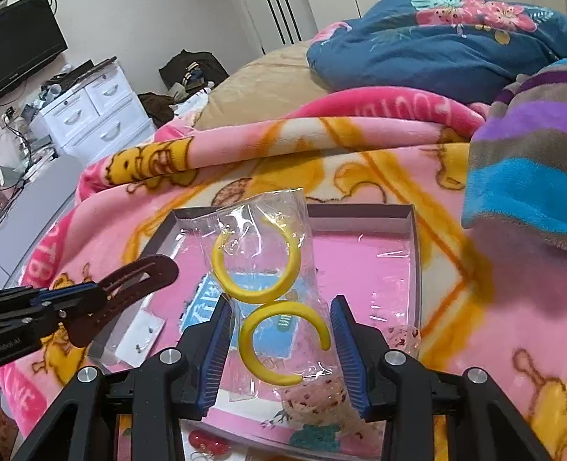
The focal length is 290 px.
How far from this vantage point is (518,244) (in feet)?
0.699

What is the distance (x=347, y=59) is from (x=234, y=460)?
25.17 inches

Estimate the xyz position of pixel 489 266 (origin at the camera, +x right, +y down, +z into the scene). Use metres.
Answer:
(0.194, 0.034, 0.217)

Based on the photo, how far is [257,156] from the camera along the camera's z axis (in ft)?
1.411

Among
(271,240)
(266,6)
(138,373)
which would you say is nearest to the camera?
(138,373)

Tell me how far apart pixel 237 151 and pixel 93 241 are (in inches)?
12.41

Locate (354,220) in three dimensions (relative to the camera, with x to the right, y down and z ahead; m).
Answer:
(0.075, -0.010, 0.292)

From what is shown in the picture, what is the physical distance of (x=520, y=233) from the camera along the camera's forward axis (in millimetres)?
219

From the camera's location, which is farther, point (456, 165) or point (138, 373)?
point (456, 165)

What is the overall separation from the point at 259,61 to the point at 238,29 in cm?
208.8

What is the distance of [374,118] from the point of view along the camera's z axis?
0.374 m

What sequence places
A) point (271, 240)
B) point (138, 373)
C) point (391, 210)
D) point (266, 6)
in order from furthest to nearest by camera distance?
point (266, 6) > point (391, 210) > point (271, 240) > point (138, 373)

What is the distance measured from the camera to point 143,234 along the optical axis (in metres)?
0.419

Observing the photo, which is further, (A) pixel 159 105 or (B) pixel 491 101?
(A) pixel 159 105

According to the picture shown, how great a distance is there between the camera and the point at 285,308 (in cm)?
11.4

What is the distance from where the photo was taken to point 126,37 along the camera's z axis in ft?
4.849

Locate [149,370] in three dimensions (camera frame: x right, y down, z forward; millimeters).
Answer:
(-38, 39, 67)

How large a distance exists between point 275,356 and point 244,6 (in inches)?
137.48

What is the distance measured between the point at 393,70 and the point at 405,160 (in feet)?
0.613

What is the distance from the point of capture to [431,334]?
20.3cm

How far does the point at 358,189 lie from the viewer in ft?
1.140

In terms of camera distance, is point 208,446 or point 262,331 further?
point 262,331

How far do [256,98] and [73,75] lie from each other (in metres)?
1.160
